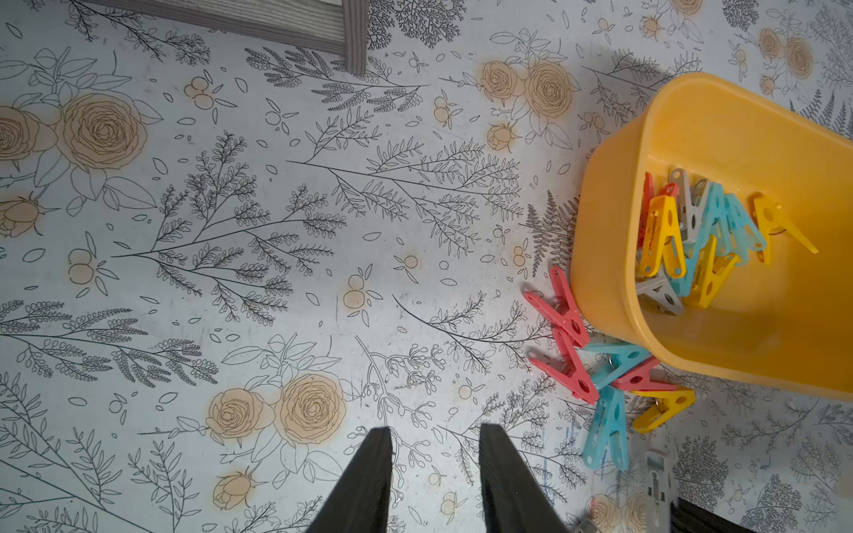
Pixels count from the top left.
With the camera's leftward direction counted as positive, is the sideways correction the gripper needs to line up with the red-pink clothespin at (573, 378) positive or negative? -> negative
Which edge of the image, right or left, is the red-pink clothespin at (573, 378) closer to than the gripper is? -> right
